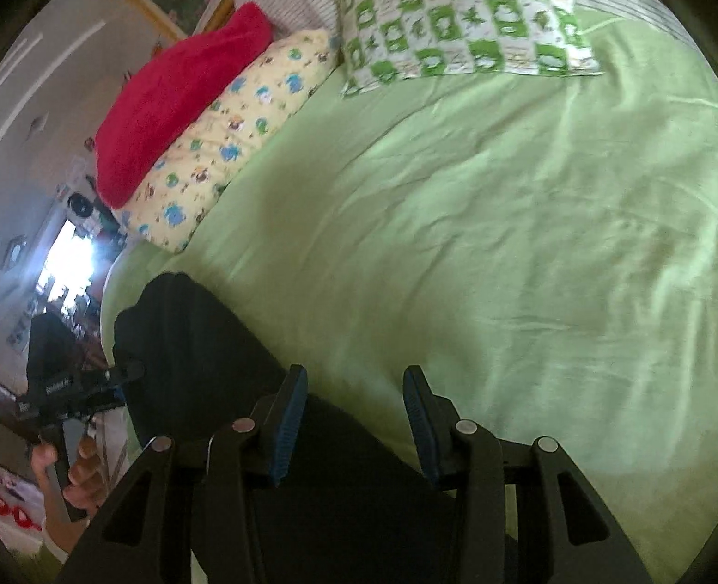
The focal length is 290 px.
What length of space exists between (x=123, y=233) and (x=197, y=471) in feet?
8.99

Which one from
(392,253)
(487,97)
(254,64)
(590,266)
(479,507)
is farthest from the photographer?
(254,64)

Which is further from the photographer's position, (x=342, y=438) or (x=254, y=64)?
(x=254, y=64)

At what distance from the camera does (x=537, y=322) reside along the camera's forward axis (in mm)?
106

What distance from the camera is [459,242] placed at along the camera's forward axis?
0.15 metres

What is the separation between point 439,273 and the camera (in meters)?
0.14

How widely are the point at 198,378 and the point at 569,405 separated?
0.22 m

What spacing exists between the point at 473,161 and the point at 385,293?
11.1 cm

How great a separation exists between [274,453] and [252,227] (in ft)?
0.84

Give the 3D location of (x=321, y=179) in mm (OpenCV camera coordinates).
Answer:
(-35, -107, 253)

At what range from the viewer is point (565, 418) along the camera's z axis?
0.268ft

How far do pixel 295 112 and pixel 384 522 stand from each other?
0.54m

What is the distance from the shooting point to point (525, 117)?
0.533 feet

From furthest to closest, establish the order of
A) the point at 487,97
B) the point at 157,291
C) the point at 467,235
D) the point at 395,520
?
1. the point at 157,291
2. the point at 487,97
3. the point at 467,235
4. the point at 395,520

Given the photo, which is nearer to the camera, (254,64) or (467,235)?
(467,235)

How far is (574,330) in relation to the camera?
95mm

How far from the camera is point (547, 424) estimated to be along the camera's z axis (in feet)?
0.28

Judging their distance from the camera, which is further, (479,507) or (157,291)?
(157,291)

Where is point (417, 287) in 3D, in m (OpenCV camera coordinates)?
(0.031, -0.002, 0.147)

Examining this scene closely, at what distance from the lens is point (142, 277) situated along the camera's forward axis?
1.333 ft

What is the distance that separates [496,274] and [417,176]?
0.10 metres

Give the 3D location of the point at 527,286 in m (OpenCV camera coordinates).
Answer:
(0.079, -0.003, 0.116)

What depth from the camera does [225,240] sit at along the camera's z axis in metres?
0.30
